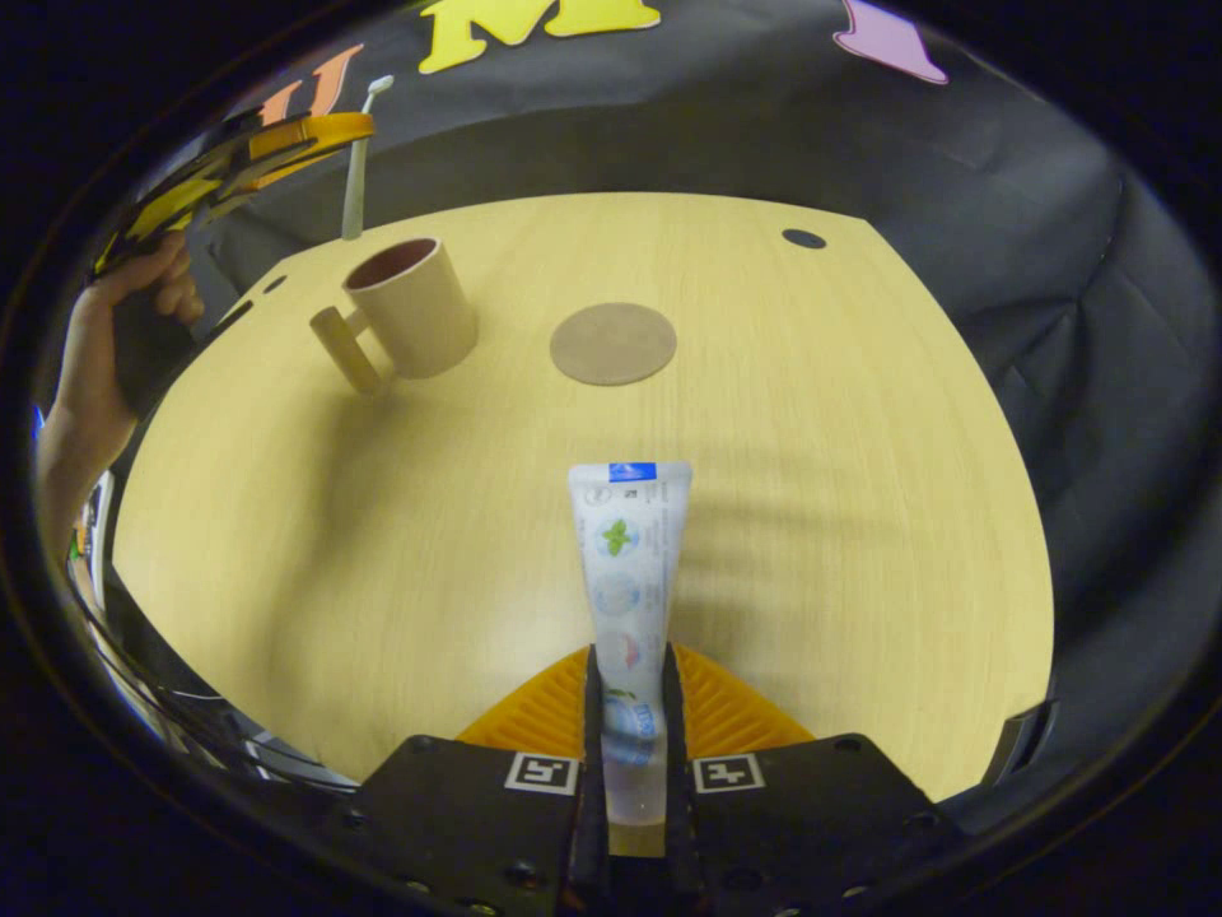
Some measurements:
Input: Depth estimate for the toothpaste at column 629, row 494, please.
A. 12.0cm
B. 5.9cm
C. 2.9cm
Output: A
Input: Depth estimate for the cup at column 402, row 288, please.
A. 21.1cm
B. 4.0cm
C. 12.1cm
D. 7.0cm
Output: A
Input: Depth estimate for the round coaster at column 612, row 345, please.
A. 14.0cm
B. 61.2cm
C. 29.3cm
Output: C
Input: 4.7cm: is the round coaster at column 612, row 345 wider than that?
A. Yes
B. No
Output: A
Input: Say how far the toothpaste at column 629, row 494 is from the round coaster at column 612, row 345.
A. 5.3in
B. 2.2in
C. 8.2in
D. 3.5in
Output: C
